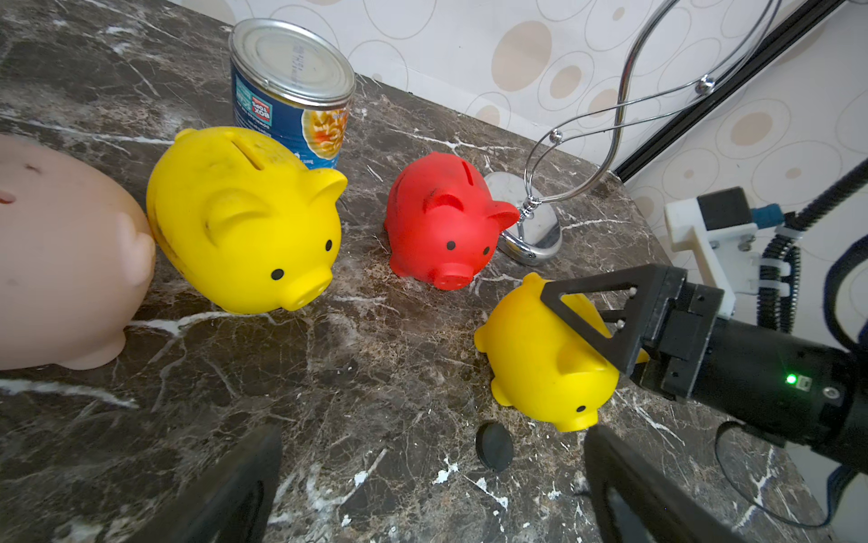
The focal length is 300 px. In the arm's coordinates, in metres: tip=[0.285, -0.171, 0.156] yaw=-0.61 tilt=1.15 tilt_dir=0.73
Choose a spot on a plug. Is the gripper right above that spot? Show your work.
Plug: at (493, 446)
Spot straight below the gripper: (330, 476)
Gap right in the picture ≈ 0.130 m
Gap up in the picture ≈ 0.023 m
Picture right, in the arm's axes = (cos(yaw), sin(yaw)) = (cos(-0.61), sin(-0.61)) = (0.820, -0.573)
Picture up, in the arm's axes = (-sin(yaw), cos(yaw)) = (0.573, 0.820)
Move = gap right × picture right + gap up × picture up = 0.130 × (0.820, -0.573) + 0.023 × (0.573, 0.820) = (0.120, -0.056) m
Target = tip + move = (0.285, -0.171) + (0.120, -0.056) = (0.405, -0.227) m
Length of the move = √(0.120² + (-0.056)²) = 0.132 m
Lined up (within 0.02 m)? 0.132 ≥ 0.02, so no
